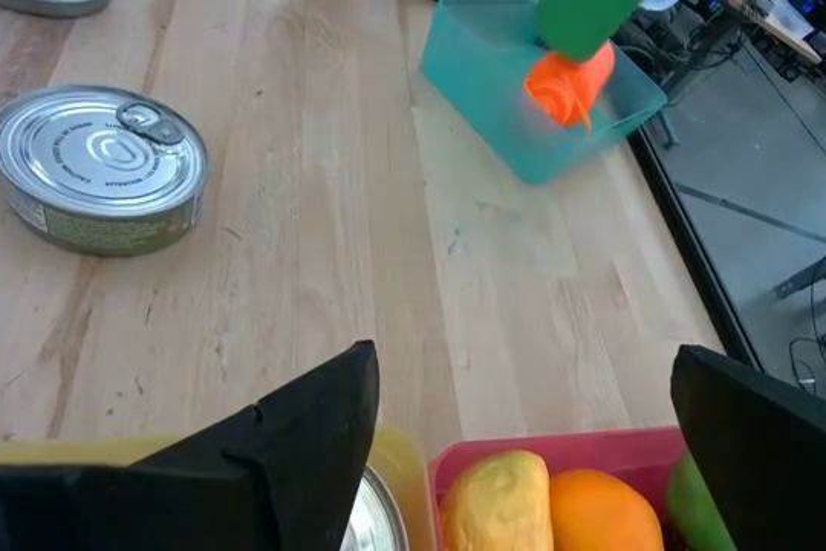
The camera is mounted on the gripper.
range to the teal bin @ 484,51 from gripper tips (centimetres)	38.4
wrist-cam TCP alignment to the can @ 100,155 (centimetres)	left 19.2 / up 2.8
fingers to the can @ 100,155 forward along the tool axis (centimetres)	14.5
